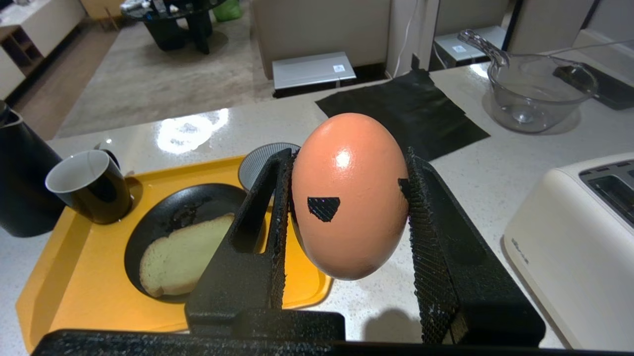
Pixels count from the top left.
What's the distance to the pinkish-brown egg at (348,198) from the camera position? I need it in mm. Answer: 95 millimetres
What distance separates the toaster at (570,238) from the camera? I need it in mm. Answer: 304 millimetres
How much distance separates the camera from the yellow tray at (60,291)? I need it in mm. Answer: 438 millimetres
